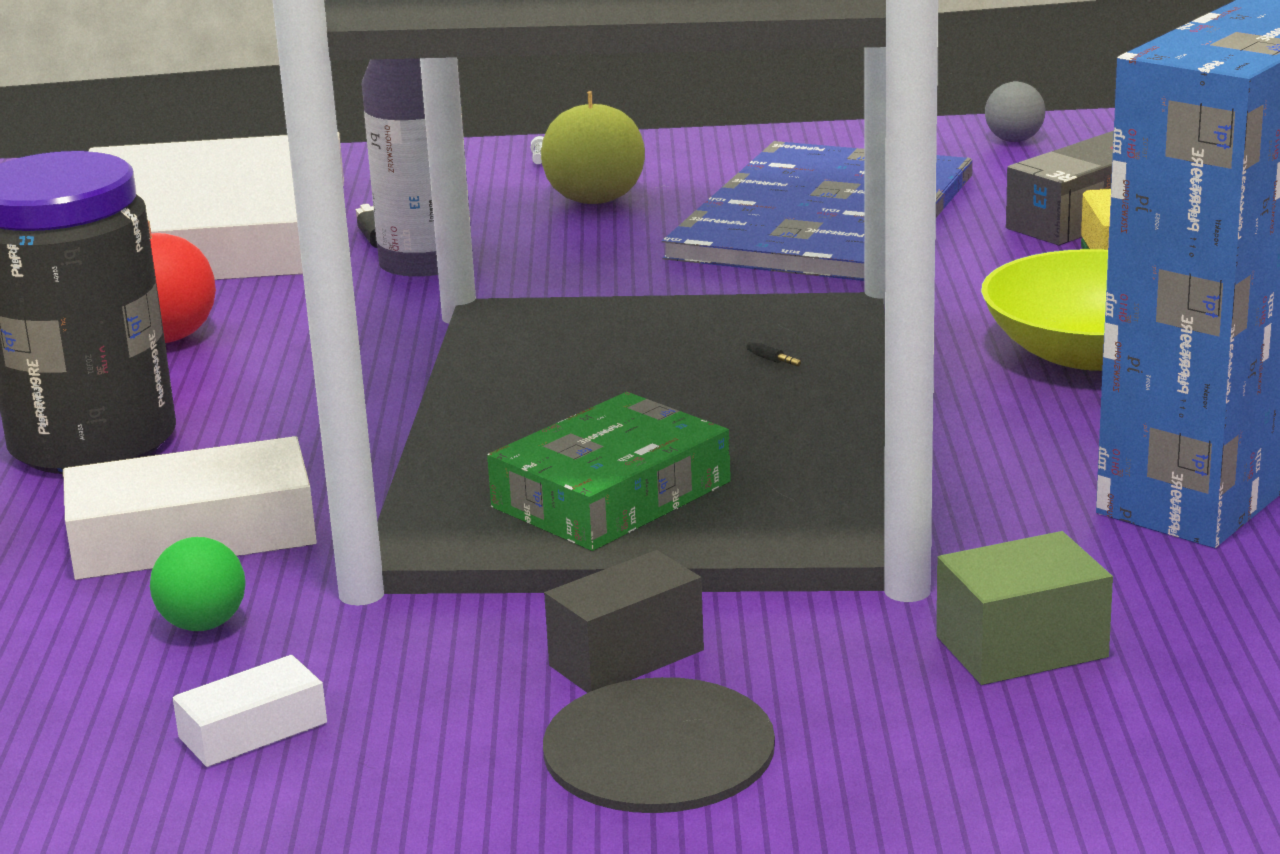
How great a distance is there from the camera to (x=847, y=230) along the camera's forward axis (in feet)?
4.421

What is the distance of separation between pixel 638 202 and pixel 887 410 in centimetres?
53.7

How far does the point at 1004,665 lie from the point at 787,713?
3.51 inches

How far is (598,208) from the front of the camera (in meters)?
1.437

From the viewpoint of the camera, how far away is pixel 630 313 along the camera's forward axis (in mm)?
1244

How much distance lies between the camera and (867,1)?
0.893 metres

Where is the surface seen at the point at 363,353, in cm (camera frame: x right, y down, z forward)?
(-15.0, -4.0, 123.8)

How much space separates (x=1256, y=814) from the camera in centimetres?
81.6

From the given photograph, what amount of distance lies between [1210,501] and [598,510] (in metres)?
0.266

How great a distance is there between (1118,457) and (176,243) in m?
0.534

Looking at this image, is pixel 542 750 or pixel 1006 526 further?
pixel 1006 526

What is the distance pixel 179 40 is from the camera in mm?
4151

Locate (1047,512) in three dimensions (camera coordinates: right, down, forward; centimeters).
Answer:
(18.5, 3.9, 103.5)

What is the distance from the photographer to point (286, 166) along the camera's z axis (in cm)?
143.2

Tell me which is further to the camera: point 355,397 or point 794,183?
point 794,183

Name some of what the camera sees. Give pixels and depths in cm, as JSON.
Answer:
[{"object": "block", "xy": [249, 710], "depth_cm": 87.3}]

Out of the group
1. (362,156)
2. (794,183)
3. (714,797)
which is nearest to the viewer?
(714,797)

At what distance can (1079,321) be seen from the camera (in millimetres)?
1226
